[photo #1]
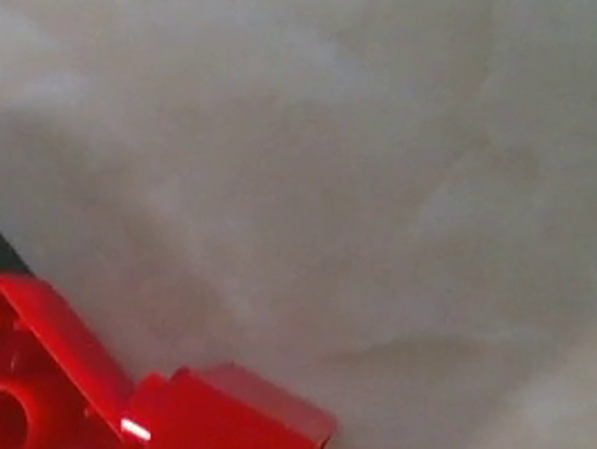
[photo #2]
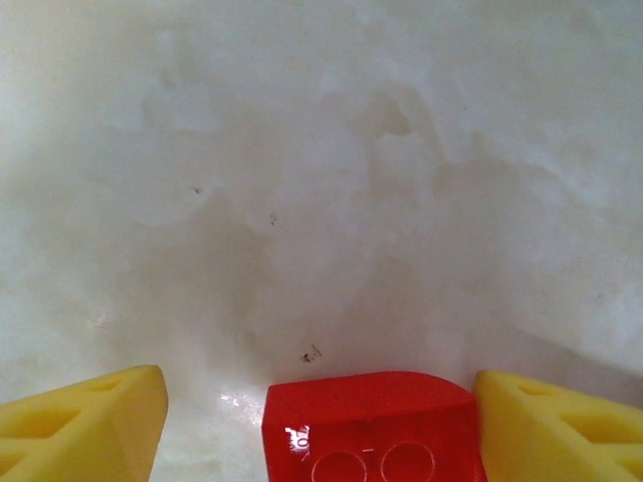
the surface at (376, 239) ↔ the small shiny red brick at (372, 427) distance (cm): 4.6
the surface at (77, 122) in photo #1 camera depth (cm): 14.6
